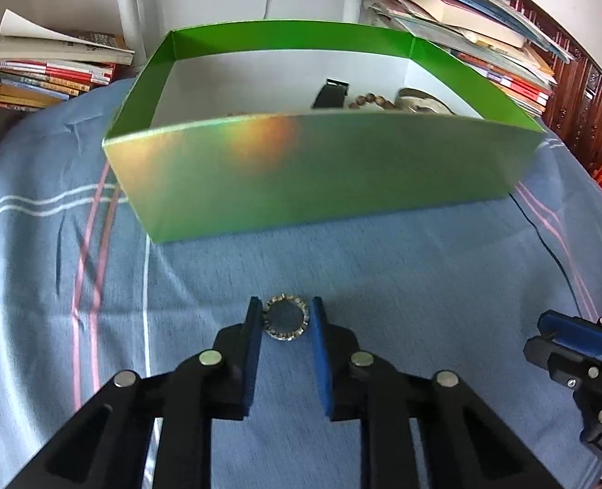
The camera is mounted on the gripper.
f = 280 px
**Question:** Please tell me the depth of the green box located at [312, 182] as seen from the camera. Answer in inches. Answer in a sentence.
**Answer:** In camera coordinates, the green box located at [312, 182] has a depth of 5.2 inches.

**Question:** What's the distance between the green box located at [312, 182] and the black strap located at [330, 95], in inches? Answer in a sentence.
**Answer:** The green box located at [312, 182] and the black strap located at [330, 95] sit about 3.7 inches from each other.

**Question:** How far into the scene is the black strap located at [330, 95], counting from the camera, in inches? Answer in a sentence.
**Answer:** Measured from the camera, the black strap located at [330, 95] is 7.2 inches away.

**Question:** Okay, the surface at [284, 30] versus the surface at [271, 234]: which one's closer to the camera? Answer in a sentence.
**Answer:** Of the surface at [284, 30] and the surface at [271, 234], the camera is closer to the surface at [271, 234].

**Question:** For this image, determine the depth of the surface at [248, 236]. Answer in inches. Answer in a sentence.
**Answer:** The range from the camera to the surface at [248, 236] is 6.1 inches.

